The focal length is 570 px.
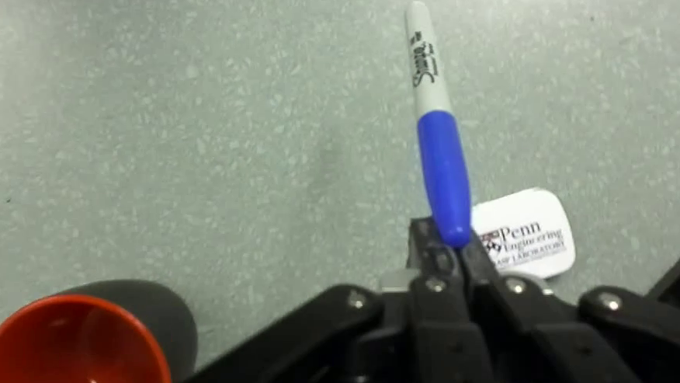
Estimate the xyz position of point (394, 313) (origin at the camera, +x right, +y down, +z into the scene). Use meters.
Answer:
(0.012, 0.027, 0.125)

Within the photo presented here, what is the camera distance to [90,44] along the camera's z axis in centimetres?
33.3

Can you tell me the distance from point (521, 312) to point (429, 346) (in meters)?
0.028

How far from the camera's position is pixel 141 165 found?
33.4cm

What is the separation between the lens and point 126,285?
11.66 inches

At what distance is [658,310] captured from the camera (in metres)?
0.117

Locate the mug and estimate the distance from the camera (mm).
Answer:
[71,381], 310 mm

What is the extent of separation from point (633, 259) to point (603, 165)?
0.188 ft

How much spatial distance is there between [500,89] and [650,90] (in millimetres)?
87

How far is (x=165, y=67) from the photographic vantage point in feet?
1.093

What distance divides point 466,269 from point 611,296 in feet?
0.107

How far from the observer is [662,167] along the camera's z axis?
0.333 meters

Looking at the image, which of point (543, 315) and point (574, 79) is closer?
point (543, 315)

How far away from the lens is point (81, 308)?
1.006ft

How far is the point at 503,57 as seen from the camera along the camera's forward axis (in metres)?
0.333

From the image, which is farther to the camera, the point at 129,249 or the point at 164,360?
the point at 129,249

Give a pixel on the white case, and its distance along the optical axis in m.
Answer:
(529, 226), 0.319 m

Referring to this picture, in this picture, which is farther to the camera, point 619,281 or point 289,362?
point 619,281

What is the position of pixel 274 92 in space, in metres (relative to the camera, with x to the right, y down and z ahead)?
(-0.038, -0.058, 0.333)
